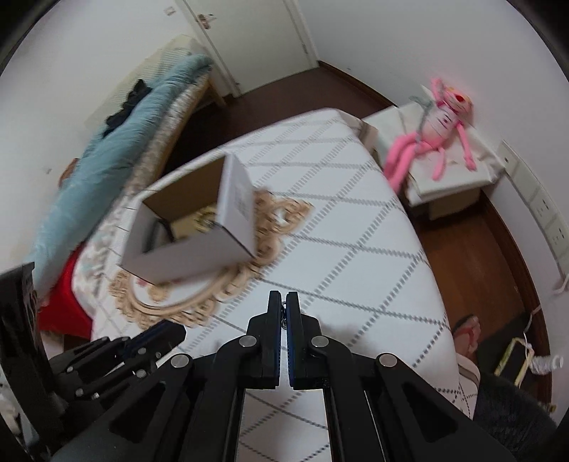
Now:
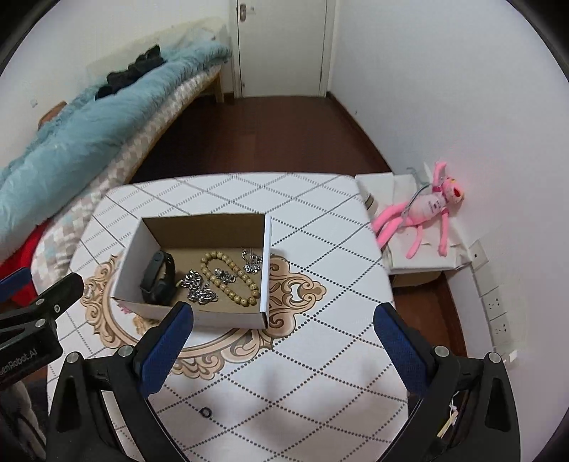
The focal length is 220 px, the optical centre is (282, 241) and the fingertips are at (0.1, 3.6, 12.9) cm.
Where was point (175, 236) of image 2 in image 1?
[173, 206]
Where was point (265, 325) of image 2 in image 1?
[247, 253]
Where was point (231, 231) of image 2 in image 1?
[213, 182]
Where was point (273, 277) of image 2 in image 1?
[259, 211]
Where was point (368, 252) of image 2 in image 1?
[356, 161]
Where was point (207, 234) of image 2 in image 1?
[196, 194]
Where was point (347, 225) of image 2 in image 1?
[331, 145]
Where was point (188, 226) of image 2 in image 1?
[176, 192]
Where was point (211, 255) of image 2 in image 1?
[202, 212]
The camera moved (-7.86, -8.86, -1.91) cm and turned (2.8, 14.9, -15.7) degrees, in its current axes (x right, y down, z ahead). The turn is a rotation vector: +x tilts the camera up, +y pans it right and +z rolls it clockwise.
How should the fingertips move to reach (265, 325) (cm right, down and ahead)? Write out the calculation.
In image 1: (247, 253)
Lens distortion: small
Without the rotation = (247, 253) rotated by (-2.8, -14.9, 15.7) degrees = (181, 246)
Shift in x = 181 - 265 = -84 px
Pixels from centre = 181 - 282 = -101 px
Depth = (focal length · move right - pixels from centre · move ahead) / shift = (220 · (-7.86) - (-101) · (-1.91)) / (-84) = (-1729.2 - 192.91) / (-84) = -1922.11 / (-84) = 22.9 cm
Right of the camera ≈ -1.9 cm
Down from the camera ≈ 9.3 cm
Offset = (right, down, depth) - fingertips = (-1.9, 9.3, 22.9) - (0.1, 3.6, 12.9) = (-2.0, 5.7, 10.0) cm
Between the fingers? no
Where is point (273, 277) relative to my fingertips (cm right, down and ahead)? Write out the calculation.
In image 1: (259, 211)
Lens distortion: small
Without the rotation = (259, 211) rotated by (-2.8, -14.9, 15.7) degrees = (208, 207)
Shift in y = 207 - 277 = -70 px
Pixels from centre = 207 - 241 = -34 px
Depth = (focal length · move down - pixels from centre · move ahead) / shift = (220 · (-8.86) - (-34) · (-1.91)) / (-70) = (-1949.2 - 64.94) / (-70) = -2014.14 / (-70) = 28.8 cm
Right of the camera = (x - centre x) · depth / focal length = (273 - 282) · 28.8 / 220 = -1.2 cm
Down from the camera = (y - centre y) · depth / focal length = (277 - 241) · 28.8 / 220 = 4.7 cm
Offset = (right, down, depth) - fingertips = (-1.2, 4.7, 28.8) - (0.1, 3.6, 12.9) = (-1.3, 1.1, 15.9) cm
Between the fingers? no
